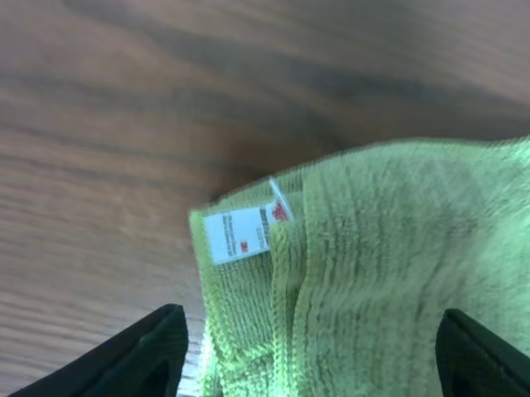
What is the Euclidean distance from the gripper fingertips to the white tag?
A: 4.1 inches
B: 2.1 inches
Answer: B
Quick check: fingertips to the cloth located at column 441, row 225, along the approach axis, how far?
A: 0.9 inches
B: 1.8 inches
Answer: B
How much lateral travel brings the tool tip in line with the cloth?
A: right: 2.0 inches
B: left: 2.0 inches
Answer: A
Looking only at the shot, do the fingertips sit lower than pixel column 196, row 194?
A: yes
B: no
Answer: A
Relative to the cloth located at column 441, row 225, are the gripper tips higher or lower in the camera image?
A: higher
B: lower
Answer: B
